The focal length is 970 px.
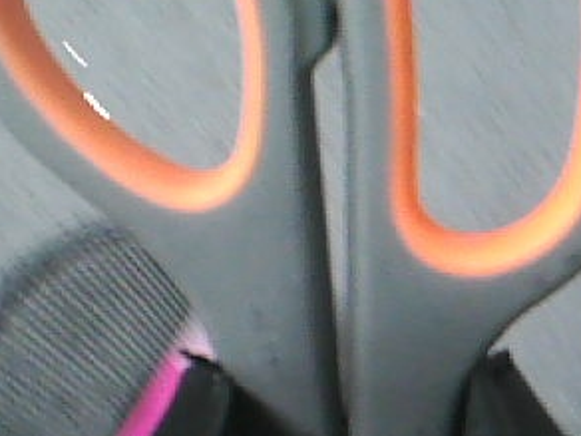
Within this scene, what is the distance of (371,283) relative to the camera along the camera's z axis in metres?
0.112

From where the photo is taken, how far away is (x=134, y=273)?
0.294 meters

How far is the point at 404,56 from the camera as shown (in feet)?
0.361

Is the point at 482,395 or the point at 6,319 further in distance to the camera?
the point at 6,319

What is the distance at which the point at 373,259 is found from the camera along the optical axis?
0.112 m

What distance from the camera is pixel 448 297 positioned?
0.367 feet

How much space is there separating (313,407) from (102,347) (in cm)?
18.0

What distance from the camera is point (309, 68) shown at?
11.0cm

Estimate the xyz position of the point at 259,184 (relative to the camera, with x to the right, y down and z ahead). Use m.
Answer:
(-0.004, -0.004, 0.112)

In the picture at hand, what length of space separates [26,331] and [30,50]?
19.0 centimetres

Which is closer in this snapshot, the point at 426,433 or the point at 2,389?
the point at 426,433

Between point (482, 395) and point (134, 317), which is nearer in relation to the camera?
point (482, 395)

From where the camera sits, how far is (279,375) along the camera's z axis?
118 millimetres

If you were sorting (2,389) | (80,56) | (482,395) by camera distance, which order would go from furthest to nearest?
(80,56) → (2,389) → (482,395)

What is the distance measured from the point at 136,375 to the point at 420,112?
0.577 ft

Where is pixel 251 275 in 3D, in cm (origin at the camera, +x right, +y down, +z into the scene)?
(-0.4, 0.7, 11.4)

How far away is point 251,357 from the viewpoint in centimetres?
11.7

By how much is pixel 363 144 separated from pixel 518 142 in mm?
285

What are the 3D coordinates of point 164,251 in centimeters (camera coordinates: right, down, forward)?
(-1.5, 0.4, 11.4)

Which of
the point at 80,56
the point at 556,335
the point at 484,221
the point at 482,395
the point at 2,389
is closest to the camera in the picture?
the point at 482,395

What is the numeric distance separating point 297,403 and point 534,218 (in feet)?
0.119

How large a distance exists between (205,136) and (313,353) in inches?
12.20

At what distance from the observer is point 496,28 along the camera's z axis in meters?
0.412
